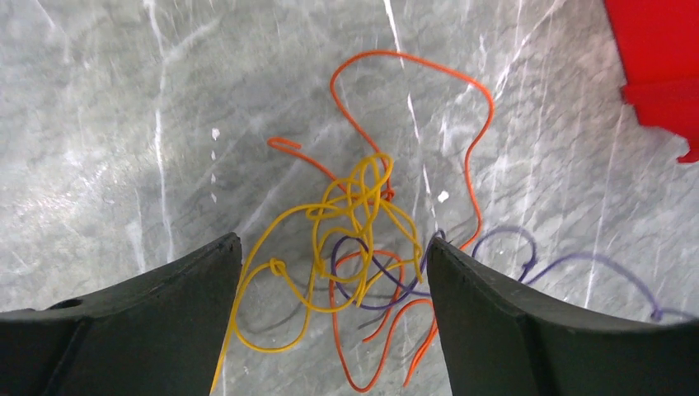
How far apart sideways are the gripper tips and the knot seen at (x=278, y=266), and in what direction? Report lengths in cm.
Left by 3.0 cm
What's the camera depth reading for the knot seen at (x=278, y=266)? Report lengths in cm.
18.0 cm
